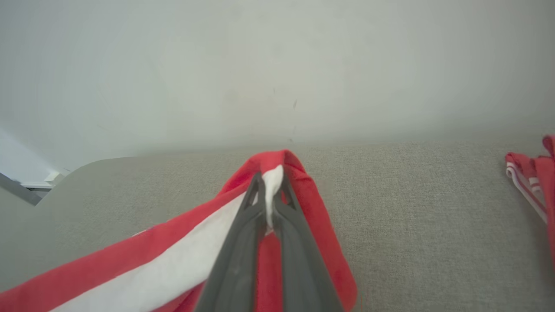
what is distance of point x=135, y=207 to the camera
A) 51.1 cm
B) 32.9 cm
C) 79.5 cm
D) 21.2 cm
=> B) 32.9 cm
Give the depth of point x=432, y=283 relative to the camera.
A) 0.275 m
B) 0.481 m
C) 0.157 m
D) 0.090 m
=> C) 0.157 m
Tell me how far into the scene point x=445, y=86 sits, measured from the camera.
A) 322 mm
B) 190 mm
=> A) 322 mm
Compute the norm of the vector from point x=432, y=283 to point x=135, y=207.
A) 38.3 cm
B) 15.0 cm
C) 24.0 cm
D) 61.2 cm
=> A) 38.3 cm
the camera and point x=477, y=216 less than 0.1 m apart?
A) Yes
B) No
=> B) No
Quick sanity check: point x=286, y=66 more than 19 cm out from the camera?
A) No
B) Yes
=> B) Yes
